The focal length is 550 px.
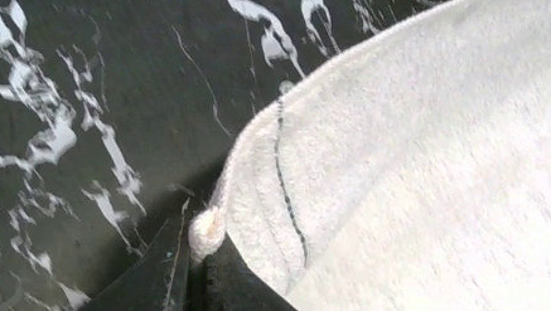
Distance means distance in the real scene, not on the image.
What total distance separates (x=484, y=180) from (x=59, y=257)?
0.731 ft

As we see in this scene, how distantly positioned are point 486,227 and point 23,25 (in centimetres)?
25.9

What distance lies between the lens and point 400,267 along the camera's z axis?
0.27 metres

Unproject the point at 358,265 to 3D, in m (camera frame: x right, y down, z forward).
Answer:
(0.037, 0.050, 0.251)

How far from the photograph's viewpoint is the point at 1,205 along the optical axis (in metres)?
0.22

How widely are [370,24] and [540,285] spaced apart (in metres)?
0.18

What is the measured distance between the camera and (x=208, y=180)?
0.27m

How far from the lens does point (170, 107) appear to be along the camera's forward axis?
27.3 centimetres

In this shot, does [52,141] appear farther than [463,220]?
No

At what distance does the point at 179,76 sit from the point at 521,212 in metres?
0.20

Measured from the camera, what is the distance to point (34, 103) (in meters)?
0.24

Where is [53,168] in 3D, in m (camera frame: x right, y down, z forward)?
(-0.100, 0.006, 0.235)

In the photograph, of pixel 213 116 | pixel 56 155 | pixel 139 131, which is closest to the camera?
pixel 56 155

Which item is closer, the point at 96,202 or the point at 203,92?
the point at 96,202

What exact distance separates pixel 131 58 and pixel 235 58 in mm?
58

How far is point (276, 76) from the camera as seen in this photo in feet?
1.02

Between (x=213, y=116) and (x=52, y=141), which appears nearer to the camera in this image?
(x=52, y=141)

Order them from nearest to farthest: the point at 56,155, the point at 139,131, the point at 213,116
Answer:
the point at 56,155, the point at 139,131, the point at 213,116

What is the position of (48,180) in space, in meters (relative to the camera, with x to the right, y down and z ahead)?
(-0.101, 0.011, 0.232)

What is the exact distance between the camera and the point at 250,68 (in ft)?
1.00

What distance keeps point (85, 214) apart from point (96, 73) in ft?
0.24

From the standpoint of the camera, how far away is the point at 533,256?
1.027 ft

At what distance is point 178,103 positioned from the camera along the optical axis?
0.903 feet
